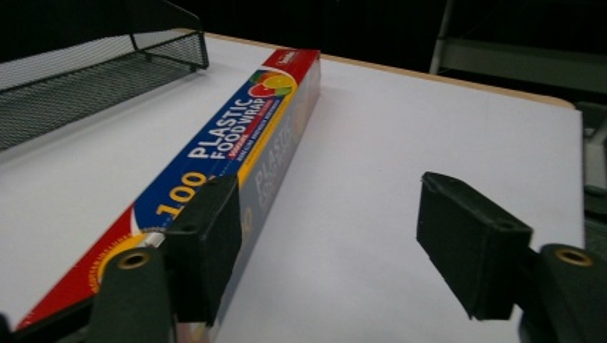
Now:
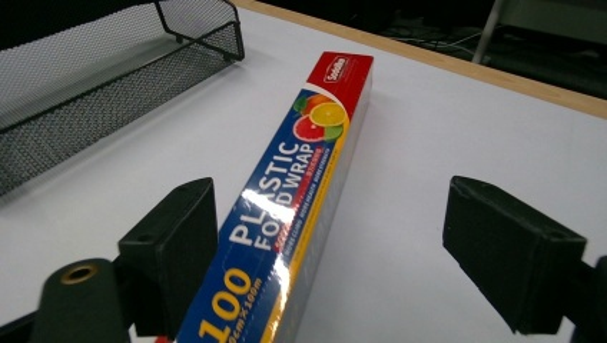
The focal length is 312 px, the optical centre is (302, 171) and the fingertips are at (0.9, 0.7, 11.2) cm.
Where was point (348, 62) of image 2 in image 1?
[298, 53]
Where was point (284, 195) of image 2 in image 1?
[238, 127]
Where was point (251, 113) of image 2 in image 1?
[214, 104]
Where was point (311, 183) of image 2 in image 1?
[262, 119]
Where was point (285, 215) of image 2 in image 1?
[238, 138]
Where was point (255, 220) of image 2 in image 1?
[211, 143]
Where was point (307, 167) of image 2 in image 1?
[259, 111]
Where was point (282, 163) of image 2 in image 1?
[238, 110]
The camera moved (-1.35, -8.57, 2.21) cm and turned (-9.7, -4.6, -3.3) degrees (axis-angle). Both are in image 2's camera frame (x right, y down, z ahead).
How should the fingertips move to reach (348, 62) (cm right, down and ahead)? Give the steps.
Match in image 1: (298, 53)
Lens distortion: small
Without the rotation = (298, 53) rotated by (9.7, 4.6, 3.3) degrees = (333, -12)
Disparity in y = -12 − 62 = -74 px
Pixels from centre = -12 − 171 = -183 px
Depth = (focal length × move down − pixels from centre × move ahead) ÷ disparity = (312 × (-8.57) − (-183) × 2.21) ÷ (-74) = (-2673.84 − (-404.43)) ÷ (-74) = -2269.41 ÷ (-74) = 30.7 cm
Right of the camera = (x − centre x) × depth ÷ focal length = (348 − 302) × 30.7 ÷ 312 = 4.5 cm
Down from the camera = (y − centre y) × depth ÷ focal length = (62 − 171) × 30.7 ÷ 312 = -10.7 cm
Offset = (right, down, depth) − fingertips = (4.5, -10.7, 30.7) − (0.9, 0.7, 11.2) = (3.6, -11.4, 19.5) cm
Between the fingers? no
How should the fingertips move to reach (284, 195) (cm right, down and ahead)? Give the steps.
Match in image 1: (238, 127)
Lens distortion: small
Without the rotation = (238, 127) rotated by (9.7, 4.6, 3.3) degrees = (266, 69)
Disparity in y = 69 − 195 = -126 px
Pixels from centre = 69 − 171 = -102 px
Depth = (focal length × move down − pixels from centre × move ahead) ÷ disparity = (312 × (-8.57) − (-102) × 2.21) ÷ (-126) = (-2673.84 − (-225.42)) ÷ (-126) = -2448.42 ÷ (-126) = 19.4 cm
Right of the camera = (x − centre x) × depth ÷ focal length = (284 − 302) × 19.4 ÷ 312 = -1.1 cm
Down from the camera = (y − centre y) × depth ÷ focal length = (195 − 171) × 19.4 ÷ 312 = 1.5 cm
Offset = (right, down, depth) − fingertips = (-1.1, 1.5, 19.4) − (0.9, 0.7, 11.2) = (-2.0, 0.8, 8.2) cm
Between the fingers? no
